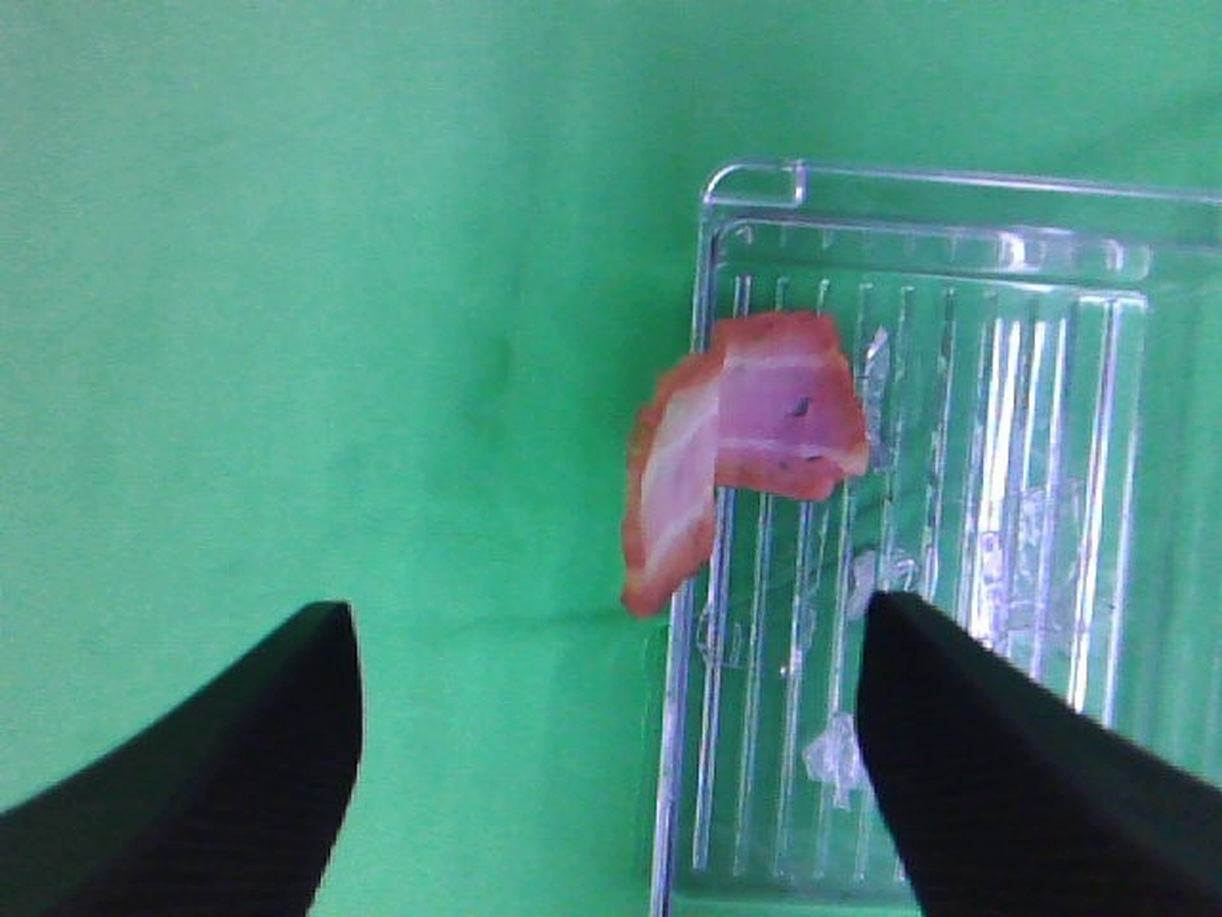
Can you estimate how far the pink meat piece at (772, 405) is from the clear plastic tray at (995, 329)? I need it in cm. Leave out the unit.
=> 6.4
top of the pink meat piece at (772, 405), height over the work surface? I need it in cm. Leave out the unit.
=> 9.7
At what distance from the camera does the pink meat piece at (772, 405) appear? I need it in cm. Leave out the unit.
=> 24.7
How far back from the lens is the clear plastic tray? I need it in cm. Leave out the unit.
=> 25.3
